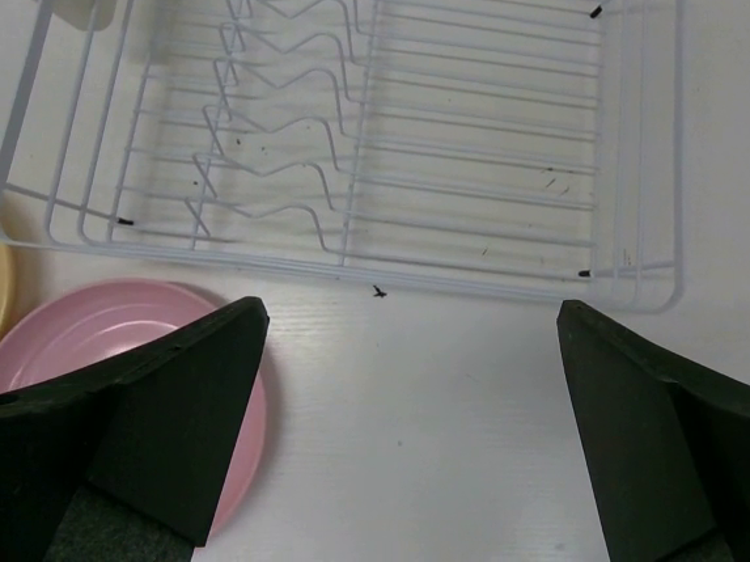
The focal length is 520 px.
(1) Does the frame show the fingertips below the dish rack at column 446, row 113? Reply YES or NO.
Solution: YES
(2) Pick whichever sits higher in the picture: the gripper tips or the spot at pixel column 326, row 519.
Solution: the gripper tips
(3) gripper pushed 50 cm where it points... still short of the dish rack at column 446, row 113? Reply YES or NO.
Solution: NO
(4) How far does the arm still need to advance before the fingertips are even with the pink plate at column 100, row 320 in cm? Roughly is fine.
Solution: approx. 11 cm
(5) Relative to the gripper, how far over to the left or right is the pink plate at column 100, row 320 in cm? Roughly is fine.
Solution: left 24 cm
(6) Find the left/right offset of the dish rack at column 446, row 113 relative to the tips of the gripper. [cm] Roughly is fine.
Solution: right 2 cm
